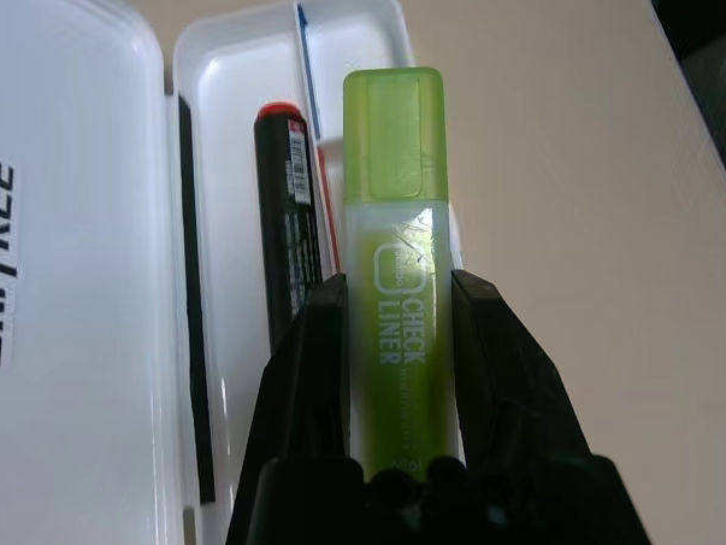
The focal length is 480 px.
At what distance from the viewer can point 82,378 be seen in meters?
0.125

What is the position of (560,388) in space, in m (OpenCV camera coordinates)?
(0.034, 0.020, 0.081)

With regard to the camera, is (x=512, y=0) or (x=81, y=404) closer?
(x=81, y=404)

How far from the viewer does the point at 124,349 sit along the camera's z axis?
0.451ft

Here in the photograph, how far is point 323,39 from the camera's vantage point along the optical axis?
0.185 meters

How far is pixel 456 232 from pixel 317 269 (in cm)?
4.8

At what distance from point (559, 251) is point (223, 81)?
0.139 metres

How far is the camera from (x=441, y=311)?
10.9 cm

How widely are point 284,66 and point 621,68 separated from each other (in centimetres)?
12.5

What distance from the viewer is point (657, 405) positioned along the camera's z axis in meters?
0.137

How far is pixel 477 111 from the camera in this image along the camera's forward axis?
0.172 metres

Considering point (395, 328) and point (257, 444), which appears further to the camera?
point (395, 328)

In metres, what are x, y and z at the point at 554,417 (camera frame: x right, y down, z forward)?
(0.031, 0.023, 0.075)

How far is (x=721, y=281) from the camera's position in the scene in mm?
146

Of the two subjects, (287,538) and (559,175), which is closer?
(287,538)

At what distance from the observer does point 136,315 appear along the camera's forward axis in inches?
5.67

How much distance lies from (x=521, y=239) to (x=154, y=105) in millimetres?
139

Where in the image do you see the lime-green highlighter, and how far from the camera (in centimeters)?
(394, 240), 11.1 centimeters
